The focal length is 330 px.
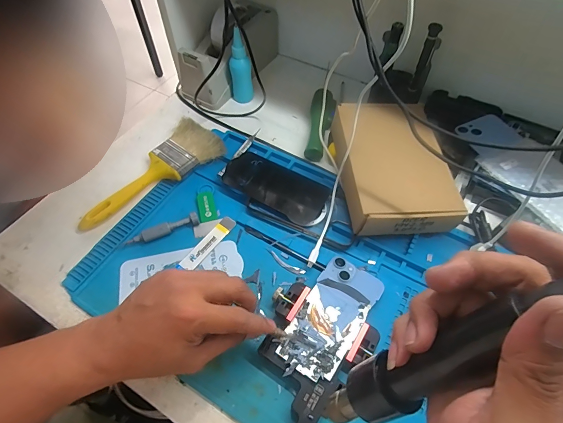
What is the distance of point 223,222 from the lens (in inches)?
17.64

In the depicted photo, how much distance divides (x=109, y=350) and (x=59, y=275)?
0.651ft

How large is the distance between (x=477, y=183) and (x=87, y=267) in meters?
0.53

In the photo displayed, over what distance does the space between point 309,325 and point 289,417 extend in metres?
0.09

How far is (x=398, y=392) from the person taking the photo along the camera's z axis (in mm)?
217

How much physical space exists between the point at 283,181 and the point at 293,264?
0.383 ft

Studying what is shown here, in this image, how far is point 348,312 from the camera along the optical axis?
0.36 metres

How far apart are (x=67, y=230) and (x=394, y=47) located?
0.51 metres

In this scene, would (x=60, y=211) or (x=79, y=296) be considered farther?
(x=60, y=211)

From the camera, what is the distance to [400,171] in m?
0.42

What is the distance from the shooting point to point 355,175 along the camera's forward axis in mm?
409

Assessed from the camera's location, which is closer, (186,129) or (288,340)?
(288,340)

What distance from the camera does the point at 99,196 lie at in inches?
19.06

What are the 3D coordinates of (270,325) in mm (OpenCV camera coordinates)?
(-11, 110, 321)

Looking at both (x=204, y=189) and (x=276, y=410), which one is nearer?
(x=276, y=410)

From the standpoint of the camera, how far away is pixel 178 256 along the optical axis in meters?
0.42

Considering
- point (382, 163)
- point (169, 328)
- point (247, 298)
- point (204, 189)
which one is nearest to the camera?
point (169, 328)

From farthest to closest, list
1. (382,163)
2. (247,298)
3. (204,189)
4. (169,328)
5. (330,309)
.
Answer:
(204,189) > (382,163) > (330,309) > (247,298) > (169,328)

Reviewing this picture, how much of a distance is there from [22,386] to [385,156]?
0.43m

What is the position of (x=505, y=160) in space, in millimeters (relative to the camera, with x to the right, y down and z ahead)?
(302, -69, 452)

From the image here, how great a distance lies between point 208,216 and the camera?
0.45 m

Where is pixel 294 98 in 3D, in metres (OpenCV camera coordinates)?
(0.022, -0.202, 0.597)

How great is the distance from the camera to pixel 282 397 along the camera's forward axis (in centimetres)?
33.7
